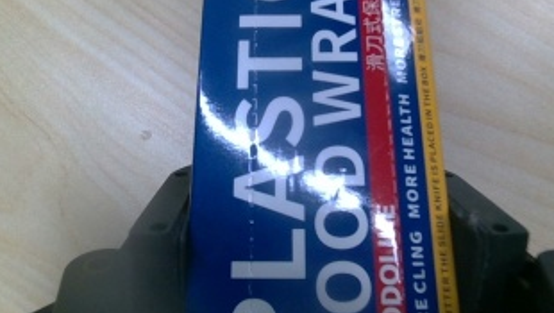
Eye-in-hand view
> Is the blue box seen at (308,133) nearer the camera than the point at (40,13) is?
yes
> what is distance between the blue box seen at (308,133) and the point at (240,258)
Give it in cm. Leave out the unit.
2.8
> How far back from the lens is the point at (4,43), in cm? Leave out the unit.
14.1
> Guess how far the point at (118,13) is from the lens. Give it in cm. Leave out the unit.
14.6
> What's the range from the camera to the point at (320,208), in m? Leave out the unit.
0.075
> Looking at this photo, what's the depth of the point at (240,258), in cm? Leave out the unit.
7.3
